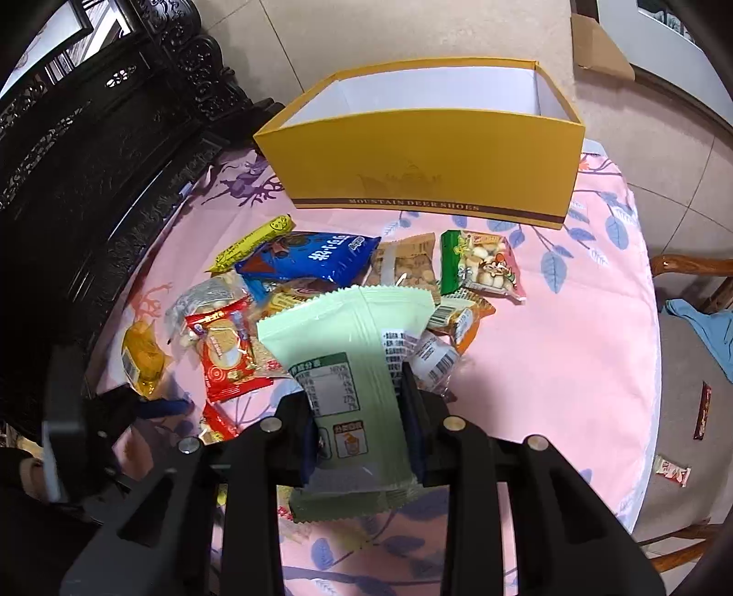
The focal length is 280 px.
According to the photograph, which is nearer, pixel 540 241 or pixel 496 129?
pixel 496 129

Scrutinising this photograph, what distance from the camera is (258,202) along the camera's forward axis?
394mm

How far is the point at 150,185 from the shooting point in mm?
382

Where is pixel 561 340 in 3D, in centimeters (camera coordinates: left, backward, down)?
(-15.5, -18.0, 3.2)

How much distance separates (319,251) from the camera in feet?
0.792

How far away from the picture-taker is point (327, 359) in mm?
105

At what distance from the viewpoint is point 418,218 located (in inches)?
11.24

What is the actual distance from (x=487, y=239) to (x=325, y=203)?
0.653 ft

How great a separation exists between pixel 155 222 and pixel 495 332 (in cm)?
52.9

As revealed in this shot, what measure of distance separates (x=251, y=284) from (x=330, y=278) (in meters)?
0.086

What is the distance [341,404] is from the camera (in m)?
0.099

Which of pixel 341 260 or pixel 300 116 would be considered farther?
pixel 300 116

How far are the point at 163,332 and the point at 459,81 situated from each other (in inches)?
22.05

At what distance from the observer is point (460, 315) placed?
0.602 ft

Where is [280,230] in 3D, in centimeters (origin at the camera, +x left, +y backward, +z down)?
(10.1, -32.3, -8.4)

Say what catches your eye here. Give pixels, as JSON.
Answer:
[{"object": "brown wooden chair", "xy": [687, 265]}, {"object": "beige tiled floor", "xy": [457, 28]}]

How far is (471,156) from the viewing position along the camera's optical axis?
20.4 centimetres

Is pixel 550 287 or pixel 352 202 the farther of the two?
pixel 352 202
